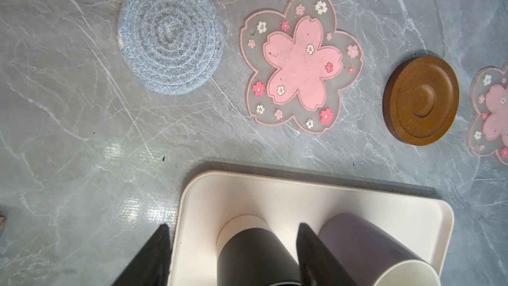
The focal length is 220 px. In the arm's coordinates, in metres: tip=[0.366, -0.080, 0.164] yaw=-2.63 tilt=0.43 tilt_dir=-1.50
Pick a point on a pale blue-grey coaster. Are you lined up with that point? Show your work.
Pale blue-grey coaster: at (171, 34)
Going straight down, the gripper lands at: (205, 151)
Offset right in the image ≈ -0.034 m
Offset up in the image ≈ 0.115 m
Image right, in the arm's axes = (cos(yaw), sin(yaw)) = (cos(-2.63), sin(-2.63)) = (-0.872, -0.490)
Image up, in the arm's axes = (-sin(yaw), cos(yaw)) = (0.490, -0.872)
Move = offset right × image right + offset up × image up = -0.034 × (-0.872, -0.490) + 0.115 × (0.490, -0.872) = (0.086, -0.084) m
Target = tip + move = (0.366, -0.080) + (0.086, -0.084) = (0.452, -0.164) m
Length of the move = √(0.086² + (-0.084)²) = 0.120 m
Lined up (within 0.02 m)? 0.120 ≥ 0.02, so no
